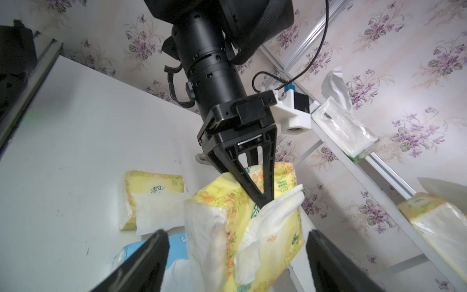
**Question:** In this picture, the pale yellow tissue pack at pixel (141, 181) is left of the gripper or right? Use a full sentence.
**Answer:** It's left for the pale yellow tissue pack at pixel (141, 181).

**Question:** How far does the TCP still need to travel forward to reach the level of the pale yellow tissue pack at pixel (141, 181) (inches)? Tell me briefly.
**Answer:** 7.9 inches forward.

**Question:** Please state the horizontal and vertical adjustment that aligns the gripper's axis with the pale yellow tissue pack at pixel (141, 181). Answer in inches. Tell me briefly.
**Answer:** Shift 7.5 inches left and 4.8 inches down.

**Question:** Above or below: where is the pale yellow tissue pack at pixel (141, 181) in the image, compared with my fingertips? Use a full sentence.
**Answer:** The pale yellow tissue pack at pixel (141, 181) appears above the fingertips in the image.

